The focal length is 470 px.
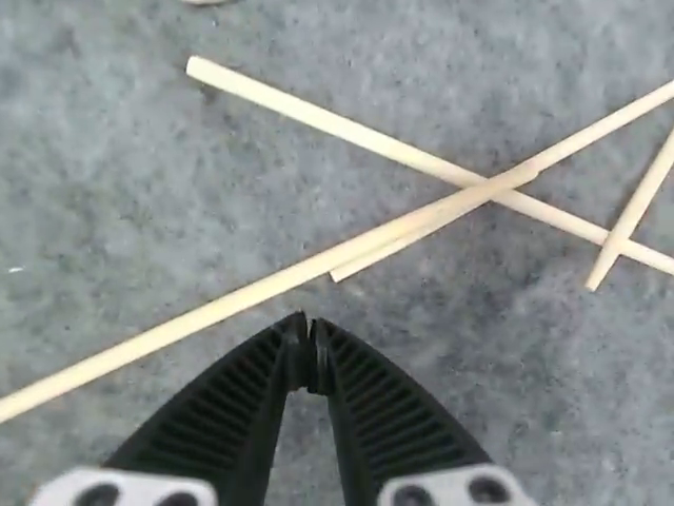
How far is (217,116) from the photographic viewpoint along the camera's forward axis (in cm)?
13.6

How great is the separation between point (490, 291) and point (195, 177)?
3.98 inches

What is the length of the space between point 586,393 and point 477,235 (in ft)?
0.235

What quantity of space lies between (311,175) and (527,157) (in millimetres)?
76

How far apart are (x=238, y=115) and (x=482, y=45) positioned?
8.4 cm

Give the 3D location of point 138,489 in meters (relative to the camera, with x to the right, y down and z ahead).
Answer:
(-0.031, 0.035, 0.070)

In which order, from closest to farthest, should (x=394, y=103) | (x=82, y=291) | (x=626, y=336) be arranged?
(x=82, y=291) < (x=394, y=103) < (x=626, y=336)

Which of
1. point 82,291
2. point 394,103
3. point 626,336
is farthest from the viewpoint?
point 626,336

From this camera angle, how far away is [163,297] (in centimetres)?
13.5

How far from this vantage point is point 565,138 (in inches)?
6.56

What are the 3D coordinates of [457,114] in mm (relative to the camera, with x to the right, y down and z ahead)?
(36, -46, 156)

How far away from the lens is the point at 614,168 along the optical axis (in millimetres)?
171

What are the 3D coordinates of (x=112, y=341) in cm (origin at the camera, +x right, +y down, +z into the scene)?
(-6.5, 2.4, 13.2)

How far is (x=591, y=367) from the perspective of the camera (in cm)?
17.2

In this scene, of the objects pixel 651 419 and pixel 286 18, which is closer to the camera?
pixel 286 18

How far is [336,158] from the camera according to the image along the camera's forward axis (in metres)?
0.146

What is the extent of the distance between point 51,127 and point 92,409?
0.077 m

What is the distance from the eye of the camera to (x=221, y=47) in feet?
0.446

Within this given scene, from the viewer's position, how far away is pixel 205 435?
0.284ft

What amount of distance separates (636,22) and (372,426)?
17.2 centimetres

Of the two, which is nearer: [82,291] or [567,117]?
[82,291]

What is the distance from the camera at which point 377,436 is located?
0.288ft
